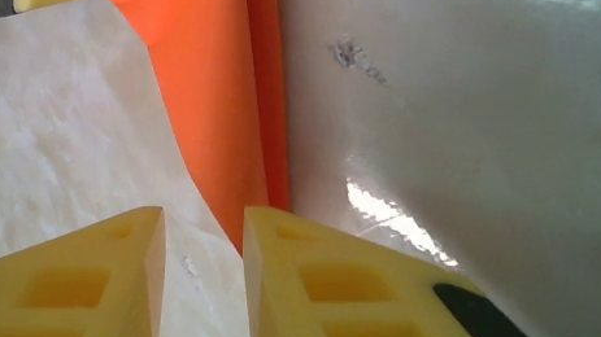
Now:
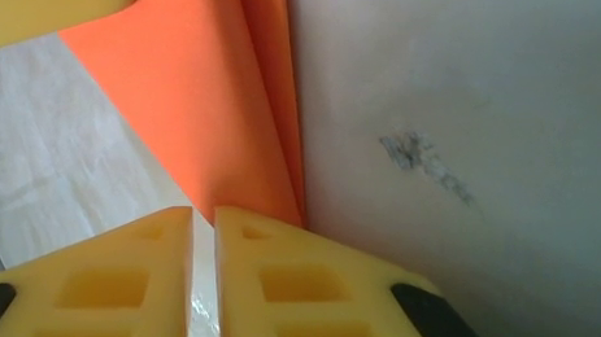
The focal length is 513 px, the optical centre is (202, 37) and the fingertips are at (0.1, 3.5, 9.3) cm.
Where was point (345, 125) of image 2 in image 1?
[305, 42]
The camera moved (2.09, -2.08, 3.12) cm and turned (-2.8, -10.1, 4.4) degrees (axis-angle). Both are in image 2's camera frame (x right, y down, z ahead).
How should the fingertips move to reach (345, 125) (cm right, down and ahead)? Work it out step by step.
In image 1: (305, 42)
Lens distortion: small
Corrected for the turn = (305, 42) rotated by (2.8, 10.1, -4.4) degrees = (403, 5)
Parallax in y = 5 - 125 = -120 px
Pixels from centre = 5 - 37 = -32 px
Depth = (focal length * move down - pixels from centre * move ahead) / parallax = (513 * (-2.08) - (-32) * 3.12) / (-120) = (-1067.04 - (-99.84)) / (-120) = -967.2 / (-120) = 8.1 cm
Right of the camera = (x - centre x) * depth / focal length = (345 - 202) * 8.1 / 513 = 2.3 cm
Down from the camera = (y - centre y) * depth / focal length = (125 - 37) * 8.1 / 513 = 1.4 cm
From the fingertips = (right, down, depth) - fingertips = (2.3, 1.4, 8.1) - (0.1, 3.5, 9.3) = (2.2, -2.1, -1.2) cm
Is that point where the fingertips would close? no
